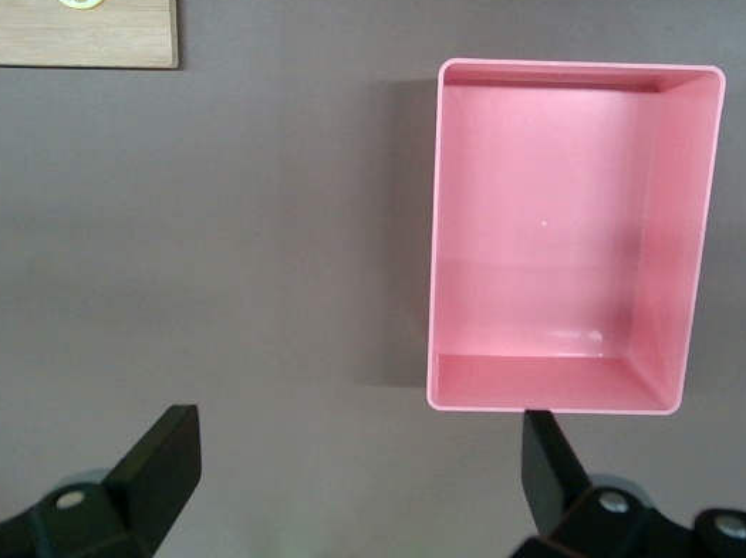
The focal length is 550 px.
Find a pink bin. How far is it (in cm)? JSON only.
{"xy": [570, 233], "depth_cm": 58.5}
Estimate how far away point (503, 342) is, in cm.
61.0
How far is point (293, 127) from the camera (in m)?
0.565
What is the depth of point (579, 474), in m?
0.115
